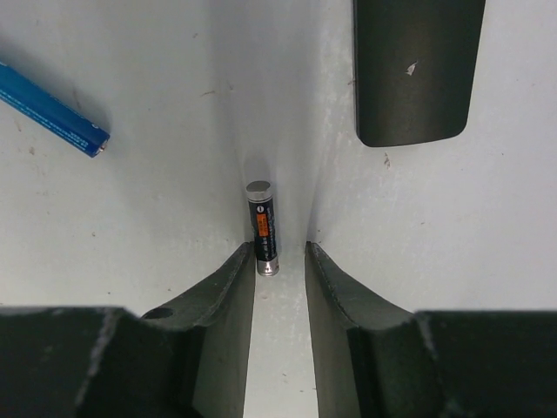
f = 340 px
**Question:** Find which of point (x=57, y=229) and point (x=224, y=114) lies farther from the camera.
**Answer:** point (x=57, y=229)

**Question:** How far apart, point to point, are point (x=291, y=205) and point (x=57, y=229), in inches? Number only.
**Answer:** 4.0

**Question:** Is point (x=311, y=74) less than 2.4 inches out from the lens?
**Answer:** No.

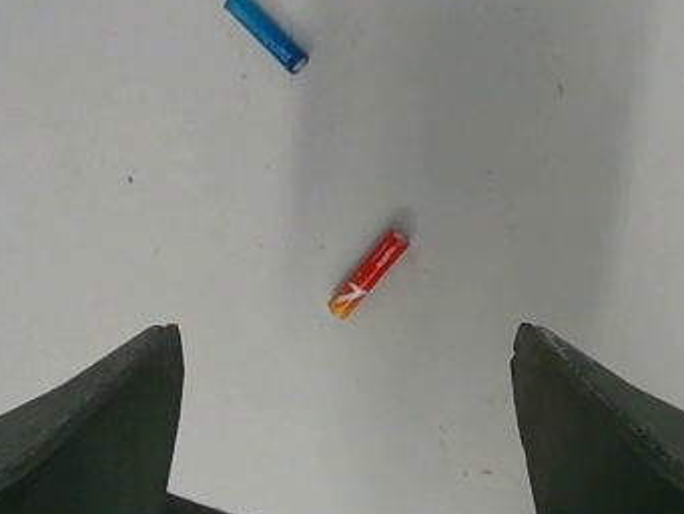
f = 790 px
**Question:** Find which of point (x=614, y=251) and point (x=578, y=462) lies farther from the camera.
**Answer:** point (x=614, y=251)

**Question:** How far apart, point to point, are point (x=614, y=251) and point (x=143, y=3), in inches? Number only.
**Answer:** 9.1

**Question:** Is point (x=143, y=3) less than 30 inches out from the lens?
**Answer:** Yes.

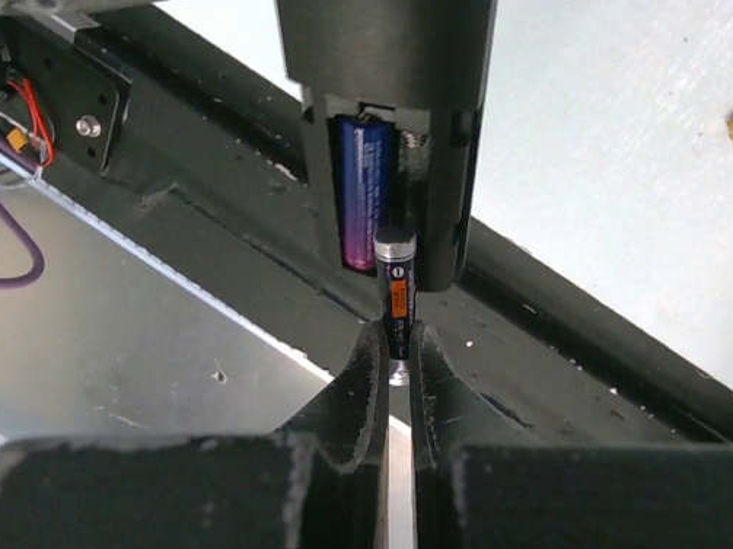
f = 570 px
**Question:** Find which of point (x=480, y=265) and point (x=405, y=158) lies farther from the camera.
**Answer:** point (x=480, y=265)

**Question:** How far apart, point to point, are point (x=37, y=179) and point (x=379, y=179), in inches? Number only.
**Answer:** 15.0

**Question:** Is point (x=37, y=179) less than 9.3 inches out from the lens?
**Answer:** No.

